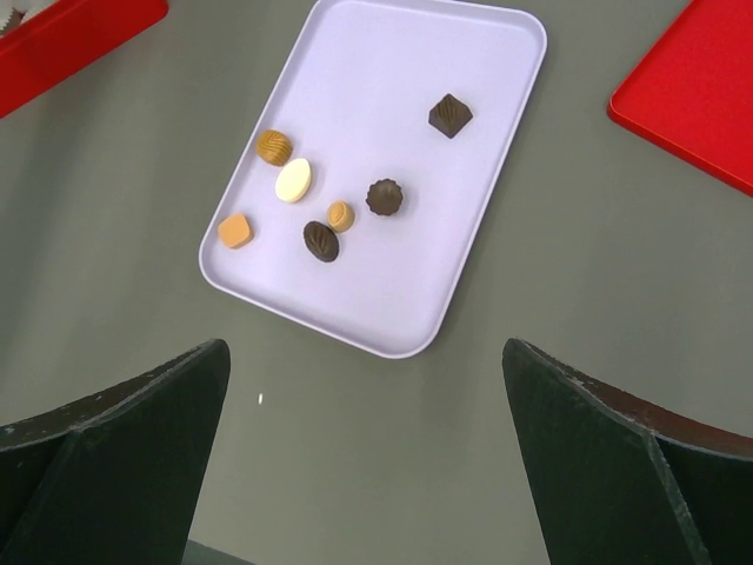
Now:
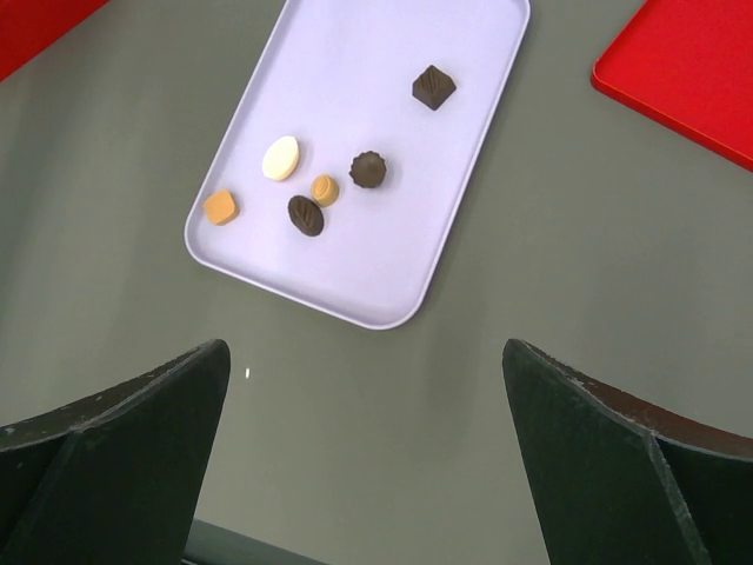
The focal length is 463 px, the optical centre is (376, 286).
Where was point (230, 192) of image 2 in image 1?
[244, 216]
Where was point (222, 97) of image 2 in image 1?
[238, 120]
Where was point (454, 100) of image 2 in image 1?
[471, 129]
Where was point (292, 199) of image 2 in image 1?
[308, 225]
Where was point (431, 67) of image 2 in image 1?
[448, 96]
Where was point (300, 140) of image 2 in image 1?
[313, 162]
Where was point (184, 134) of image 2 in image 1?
[198, 156]
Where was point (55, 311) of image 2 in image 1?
[65, 331]
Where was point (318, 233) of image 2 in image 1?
[333, 259]
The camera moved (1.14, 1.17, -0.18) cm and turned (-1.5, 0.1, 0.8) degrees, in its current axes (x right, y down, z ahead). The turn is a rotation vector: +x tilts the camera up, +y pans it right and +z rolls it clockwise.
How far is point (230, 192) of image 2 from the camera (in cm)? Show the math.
Match in image 1: (244, 216)
Lens distortion: small
Corrected for the turn = (244, 216) rotated by (1.5, -0.1, -0.8) degrees = (242, 205)
Shift in y = 205 - 192 = 13 px
Pixels from centre = 205 - 286 = -81 px
Depth = (focal length * move down - pixels from centre * move ahead) / shift = (463 * 1.17 - (-81) * (-0.18)) / 13 = (541.71 - 14.58) / 13 = 527.13 / 13 = 40.5 cm
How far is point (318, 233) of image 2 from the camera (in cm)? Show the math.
Match in image 1: (333, 259)
Lens distortion: small
Corrected for the turn = (333, 259) rotated by (1.5, -0.1, -0.8) degrees = (332, 247)
Shift in x = 332 - 318 = 14 px
Pixels from centre = 332 - 376 = -44 px
Depth = (focal length * move right - pixels from centre * move ahead) / shift = (463 * 1.14 - (-44) * (-0.18)) / 14 = (527.82 - 7.92) / 14 = 519.9 / 14 = 37.1 cm
